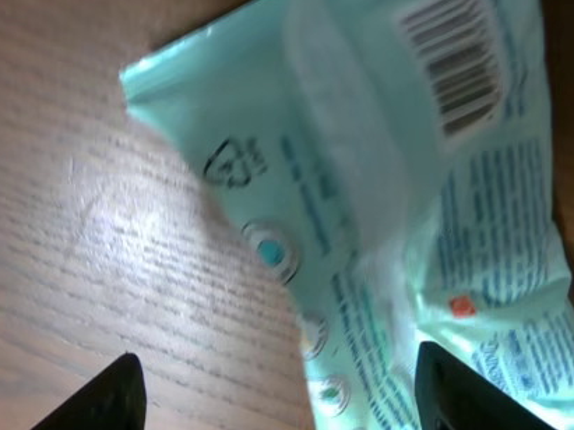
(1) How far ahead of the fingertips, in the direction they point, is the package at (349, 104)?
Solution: 0.026m
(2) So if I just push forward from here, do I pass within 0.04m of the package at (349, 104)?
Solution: no
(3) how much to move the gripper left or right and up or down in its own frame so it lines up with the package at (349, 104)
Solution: right 0.017m, then up 0.054m
